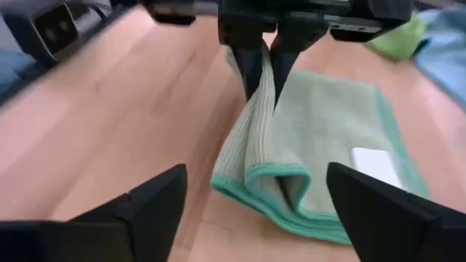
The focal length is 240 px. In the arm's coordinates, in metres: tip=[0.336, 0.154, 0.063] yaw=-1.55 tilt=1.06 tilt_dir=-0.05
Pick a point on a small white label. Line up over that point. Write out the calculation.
Small white label: pixel (373, 162)
Going straight down, the gripper lands at: (234, 225)
Offset right in the picture ~ 0.129 m
Offset up in the picture ~ 0.062 m
Picture right, in the arm's axes = (cos(yaw), sin(yaw)) = (cos(-1.55), sin(-1.55)) = (0.021, -1.000)
Picture up, in the arm's axes = (-sin(yaw), cos(yaw)) = (1.000, 0.021)
Move = offset right * picture right + offset up * picture up = 0.129 * (0.021, -1.000) + 0.062 * (1.000, 0.021) = (0.065, -0.128) m
New position = tip + move = (0.336, 0.154) + (0.065, -0.128) = (0.401, 0.026) m
Distance to move = sqrt(0.065**2 + (-0.128)**2) = 0.144 m
Lined up before the move (within 0.02 m)? 0.144 >= 0.02, so no
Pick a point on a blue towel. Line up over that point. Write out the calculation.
Blue towel: pixel (440, 57)
Going straight down, the gripper lands at: (234, 225)
Offset right in the picture ~ 0.329 m
Offset up in the picture ~ 0.275 m
Picture right, in the arm's axes = (cos(yaw), sin(yaw)) = (cos(-1.55), sin(-1.55)) = (0.021, -1.000)
Picture up, in the arm's axes = (-sin(yaw), cos(yaw)) = (1.000, 0.021)
Move = offset right * picture right + offset up * picture up = 0.329 * (0.021, -1.000) + 0.275 * (1.000, 0.021) = (0.282, -0.323) m
New position = tip + move = (0.336, 0.154) + (0.282, -0.323) = (0.618, -0.169) m
Distance to move = sqrt(0.282**2 + (-0.323)**2) = 0.429 m
Lined up before the move (within 0.02 m)? 0.429 >= 0.02, so no
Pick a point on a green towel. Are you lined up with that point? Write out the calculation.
Green towel: pixel (332, 117)
Going straight down, the gripper lands at: (234, 225)
Offset right in the picture ~ 0.099 m
Offset up in the picture ~ 0.110 m
Picture right, in the arm's axes = (cos(yaw), sin(yaw)) = (cos(-1.55), sin(-1.55)) = (0.021, -1.000)
Picture up, in the arm's axes = (-sin(yaw), cos(yaw)) = (1.000, 0.021)
Move = offset right * picture right + offset up * picture up = 0.099 * (0.021, -1.000) + 0.110 * (1.000, 0.021) = (0.112, -0.097) m
New position = tip + move = (0.336, 0.154) + (0.112, -0.097) = (0.448, 0.057) m
Distance to move = sqrt(0.112**2 + (-0.097)**2) = 0.148 m
Lined up (within 0.02 m)? 0.148 >= 0.02, so no
